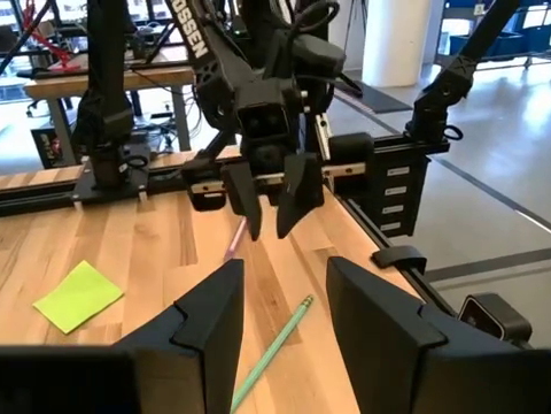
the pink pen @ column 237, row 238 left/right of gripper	left
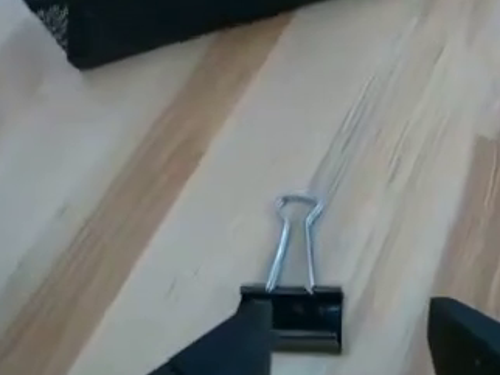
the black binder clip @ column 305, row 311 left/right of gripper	left
